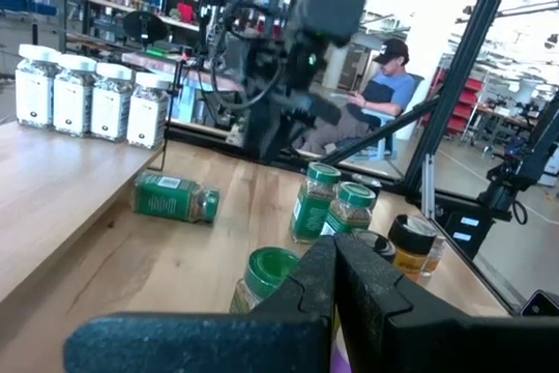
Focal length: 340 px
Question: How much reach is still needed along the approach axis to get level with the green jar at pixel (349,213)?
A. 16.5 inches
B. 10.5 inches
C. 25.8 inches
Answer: B

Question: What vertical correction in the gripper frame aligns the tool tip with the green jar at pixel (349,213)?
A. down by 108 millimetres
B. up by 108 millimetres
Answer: A

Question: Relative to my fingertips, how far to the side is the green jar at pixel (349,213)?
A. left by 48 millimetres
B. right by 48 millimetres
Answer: B

